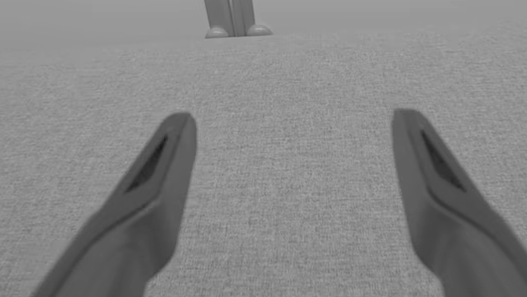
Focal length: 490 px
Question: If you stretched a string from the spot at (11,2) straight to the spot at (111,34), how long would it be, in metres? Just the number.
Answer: 0.168

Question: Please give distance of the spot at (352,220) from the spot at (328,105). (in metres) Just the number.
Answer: 0.105

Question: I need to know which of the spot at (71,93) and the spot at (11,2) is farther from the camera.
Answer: spot at (11,2)

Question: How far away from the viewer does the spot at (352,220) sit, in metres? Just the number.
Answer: 0.263

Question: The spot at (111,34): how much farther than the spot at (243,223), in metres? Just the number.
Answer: 0.522

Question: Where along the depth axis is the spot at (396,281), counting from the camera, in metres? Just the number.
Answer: 0.234

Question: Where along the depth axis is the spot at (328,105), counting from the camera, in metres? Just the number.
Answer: 0.344

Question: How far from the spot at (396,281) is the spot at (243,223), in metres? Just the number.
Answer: 0.083

